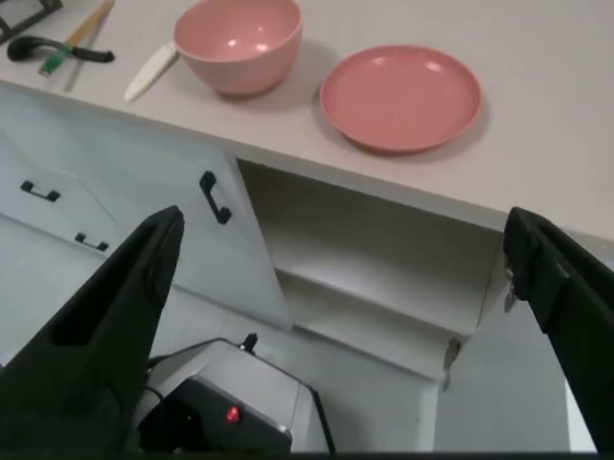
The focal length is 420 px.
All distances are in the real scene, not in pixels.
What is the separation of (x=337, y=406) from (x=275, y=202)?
0.535 meters

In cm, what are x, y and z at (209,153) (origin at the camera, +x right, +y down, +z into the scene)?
(-12.0, -9.3, 51.5)

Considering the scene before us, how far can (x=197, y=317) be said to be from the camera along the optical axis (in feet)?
3.894

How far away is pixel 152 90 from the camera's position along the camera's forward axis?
527 millimetres

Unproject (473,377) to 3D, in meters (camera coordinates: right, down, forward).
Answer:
(0.240, 0.213, 0.600)

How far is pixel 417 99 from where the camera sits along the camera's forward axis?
46.3 centimetres

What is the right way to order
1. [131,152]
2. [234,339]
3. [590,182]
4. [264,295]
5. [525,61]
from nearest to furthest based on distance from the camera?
1. [590,182]
2. [525,61]
3. [131,152]
4. [264,295]
5. [234,339]

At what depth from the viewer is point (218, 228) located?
68.9 centimetres

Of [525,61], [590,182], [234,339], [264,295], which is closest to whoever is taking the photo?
[590,182]

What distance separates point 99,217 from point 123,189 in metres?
0.272

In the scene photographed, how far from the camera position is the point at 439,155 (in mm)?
417

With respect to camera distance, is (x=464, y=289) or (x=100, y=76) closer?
(x=100, y=76)

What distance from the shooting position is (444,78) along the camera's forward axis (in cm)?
46.2

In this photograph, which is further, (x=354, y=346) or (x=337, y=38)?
(x=354, y=346)

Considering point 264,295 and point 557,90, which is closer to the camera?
point 557,90

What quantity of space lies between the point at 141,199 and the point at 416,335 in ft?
2.090

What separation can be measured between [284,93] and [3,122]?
0.549 metres

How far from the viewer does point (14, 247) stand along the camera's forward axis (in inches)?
54.96

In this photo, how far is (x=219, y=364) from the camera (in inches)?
34.73

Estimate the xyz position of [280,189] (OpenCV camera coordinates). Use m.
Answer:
(-0.054, -0.082, 0.860)

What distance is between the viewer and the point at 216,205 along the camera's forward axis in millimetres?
617

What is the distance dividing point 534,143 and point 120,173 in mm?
585

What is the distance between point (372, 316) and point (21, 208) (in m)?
1.013
